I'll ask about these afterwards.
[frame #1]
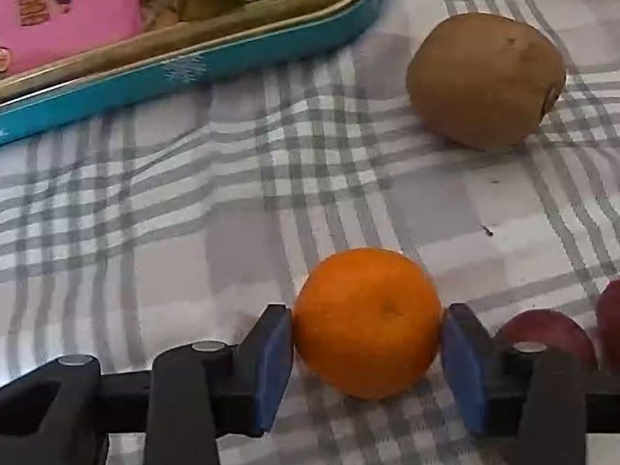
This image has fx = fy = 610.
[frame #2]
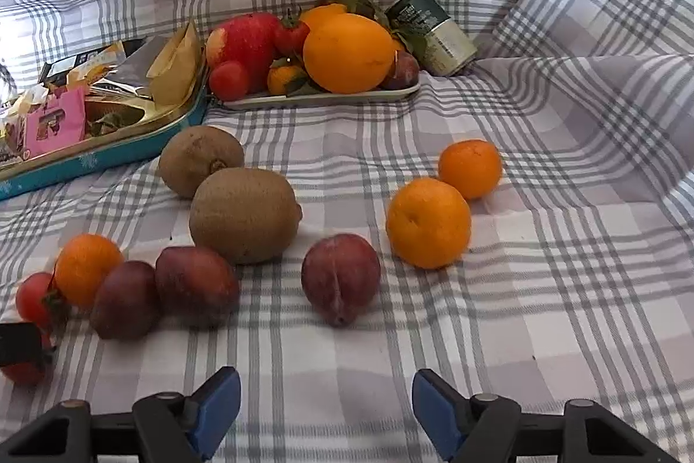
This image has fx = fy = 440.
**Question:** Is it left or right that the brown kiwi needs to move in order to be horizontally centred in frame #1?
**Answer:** left

